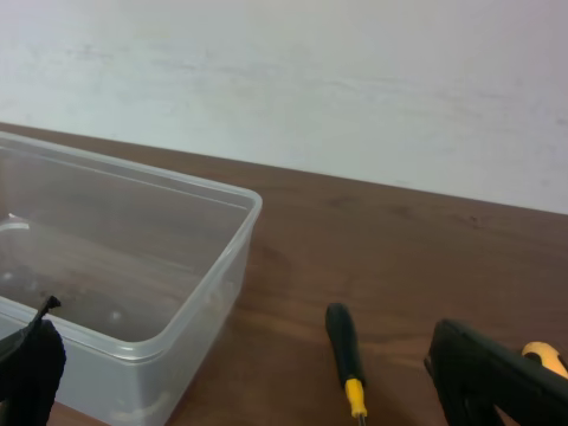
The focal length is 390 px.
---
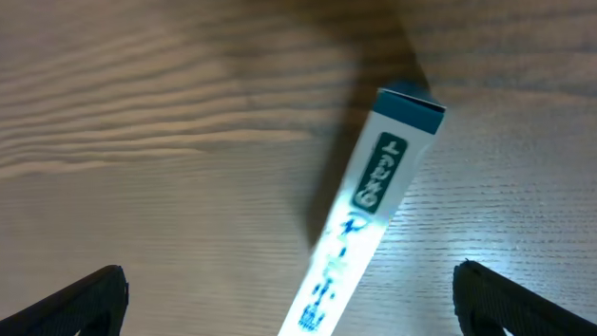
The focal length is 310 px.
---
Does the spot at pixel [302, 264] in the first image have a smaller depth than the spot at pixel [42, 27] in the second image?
no
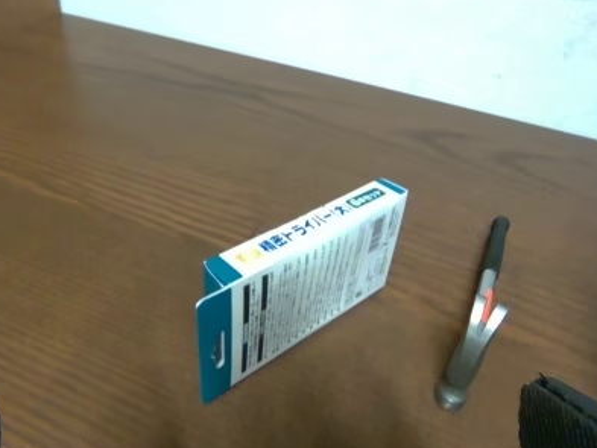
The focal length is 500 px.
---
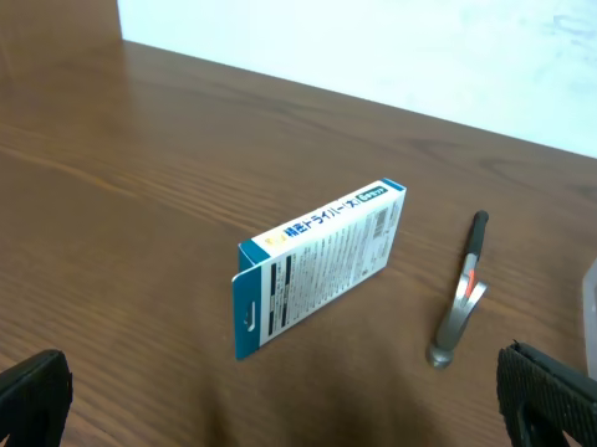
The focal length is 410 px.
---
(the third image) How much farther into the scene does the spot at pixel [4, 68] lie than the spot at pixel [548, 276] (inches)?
roughly 6.2 inches
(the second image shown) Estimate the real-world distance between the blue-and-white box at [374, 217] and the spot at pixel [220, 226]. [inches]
roughly 5.8 inches
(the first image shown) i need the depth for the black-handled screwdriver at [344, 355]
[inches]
roughly 11.8 inches
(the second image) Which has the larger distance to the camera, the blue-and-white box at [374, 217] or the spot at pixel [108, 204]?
the spot at pixel [108, 204]
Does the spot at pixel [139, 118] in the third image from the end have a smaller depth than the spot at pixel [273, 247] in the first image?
yes
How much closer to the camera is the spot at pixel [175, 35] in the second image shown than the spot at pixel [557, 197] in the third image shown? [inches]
10.9 inches
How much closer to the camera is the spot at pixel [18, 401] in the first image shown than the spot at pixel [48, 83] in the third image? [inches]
17.2 inches
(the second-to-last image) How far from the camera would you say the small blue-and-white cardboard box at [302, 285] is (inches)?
roughly 10.4 inches
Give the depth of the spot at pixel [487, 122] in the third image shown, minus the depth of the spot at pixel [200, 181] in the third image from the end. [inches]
13.9 inches
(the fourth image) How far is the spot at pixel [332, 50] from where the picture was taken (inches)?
roughly 23.0 inches
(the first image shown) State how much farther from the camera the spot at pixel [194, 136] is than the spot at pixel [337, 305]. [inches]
roughly 10.5 inches
